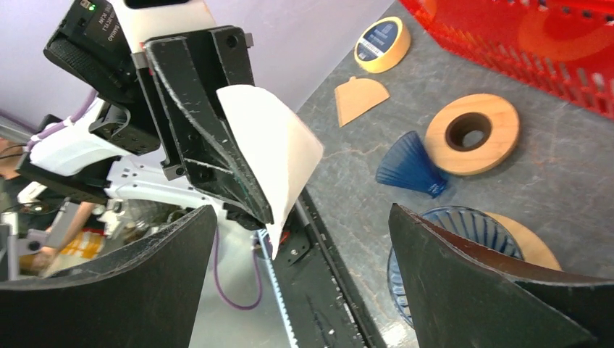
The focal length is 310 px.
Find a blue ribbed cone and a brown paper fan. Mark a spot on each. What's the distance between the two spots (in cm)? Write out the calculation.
Blue ribbed cone: pixel (409, 165), depth ≈ 44.0 cm
Brown paper fan: pixel (361, 98), depth ≈ 63.6 cm
Offset in the image plane ≈ 14.5 cm
Depth offset = 63.6 − 44.0 = 19.6 cm
Distance = √(offset in the image plane² + depth offset²) = √(14.5² + 19.6²) = 24.4 cm
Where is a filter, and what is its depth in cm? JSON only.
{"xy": [279, 148], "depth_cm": 15.9}
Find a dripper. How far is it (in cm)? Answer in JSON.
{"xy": [458, 220], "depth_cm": 24.1}
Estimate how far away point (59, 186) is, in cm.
44.3
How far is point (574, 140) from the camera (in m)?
0.363
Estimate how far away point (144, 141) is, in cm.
31.4
